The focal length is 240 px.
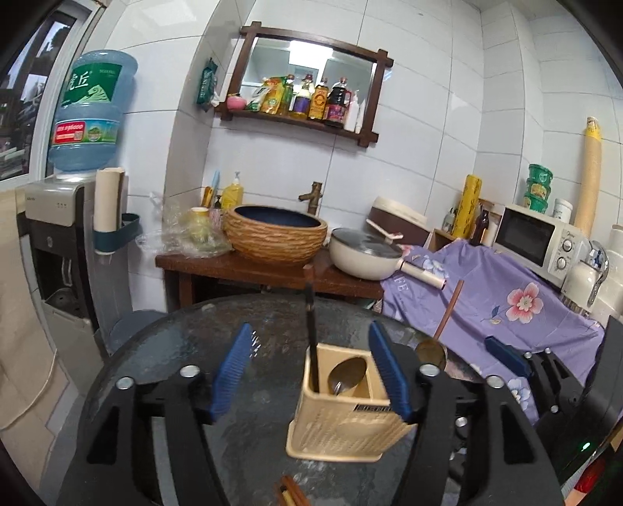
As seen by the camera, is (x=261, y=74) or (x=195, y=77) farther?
(x=261, y=74)

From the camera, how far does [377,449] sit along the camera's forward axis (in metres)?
0.222

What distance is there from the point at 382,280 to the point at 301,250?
32.0cm

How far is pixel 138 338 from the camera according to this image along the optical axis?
343 millimetres

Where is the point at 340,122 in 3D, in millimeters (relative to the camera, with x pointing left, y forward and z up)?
(-124, 889, 594)

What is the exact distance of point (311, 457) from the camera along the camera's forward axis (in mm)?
232

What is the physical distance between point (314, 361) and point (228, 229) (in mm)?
662

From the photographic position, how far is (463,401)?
62mm

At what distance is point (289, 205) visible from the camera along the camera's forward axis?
43.91 inches

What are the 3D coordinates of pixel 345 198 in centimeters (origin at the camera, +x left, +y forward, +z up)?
(-16.9, 113.8, 31.2)

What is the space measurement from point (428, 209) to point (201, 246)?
1158mm

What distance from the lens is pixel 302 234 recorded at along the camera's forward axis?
74.8 cm

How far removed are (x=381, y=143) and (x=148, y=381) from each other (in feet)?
4.117

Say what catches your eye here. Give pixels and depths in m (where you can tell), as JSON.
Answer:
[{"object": "round glass table", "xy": [257, 350]}, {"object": "microwave", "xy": [537, 241]}, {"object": "lidded pan", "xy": [364, 253], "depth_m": 0.766}, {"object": "beige utensil holder", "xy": [343, 424], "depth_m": 0.192}, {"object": "spoon", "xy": [347, 374], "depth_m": 0.244}, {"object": "black-handled utensil", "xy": [310, 331]}]

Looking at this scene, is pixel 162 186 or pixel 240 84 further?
pixel 240 84

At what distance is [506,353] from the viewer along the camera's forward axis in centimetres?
14.7

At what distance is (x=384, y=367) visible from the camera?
9.2 cm

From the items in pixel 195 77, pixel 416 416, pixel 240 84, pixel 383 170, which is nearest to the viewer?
pixel 416 416
